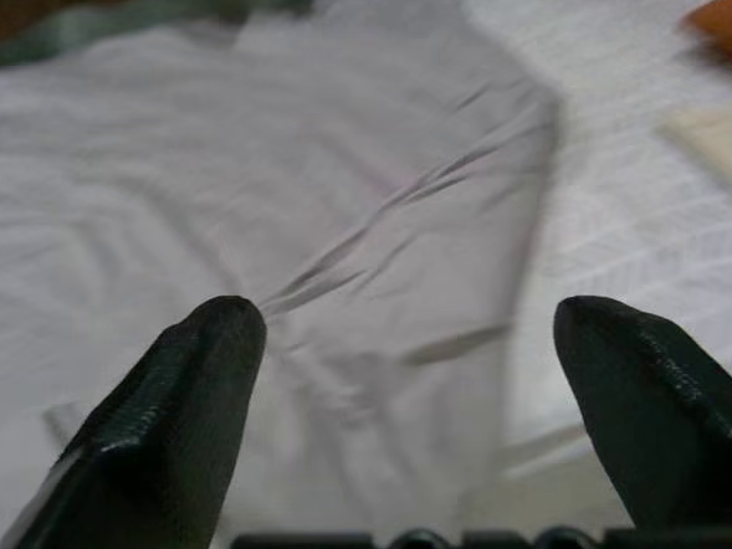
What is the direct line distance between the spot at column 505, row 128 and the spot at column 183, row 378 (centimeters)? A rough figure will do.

about 50 cm

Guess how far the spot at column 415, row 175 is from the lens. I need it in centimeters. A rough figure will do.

about 53 cm

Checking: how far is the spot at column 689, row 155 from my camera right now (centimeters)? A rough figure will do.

about 51 cm

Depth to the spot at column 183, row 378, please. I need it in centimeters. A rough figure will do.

about 7 cm

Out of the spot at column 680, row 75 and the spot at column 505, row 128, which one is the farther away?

the spot at column 680, row 75

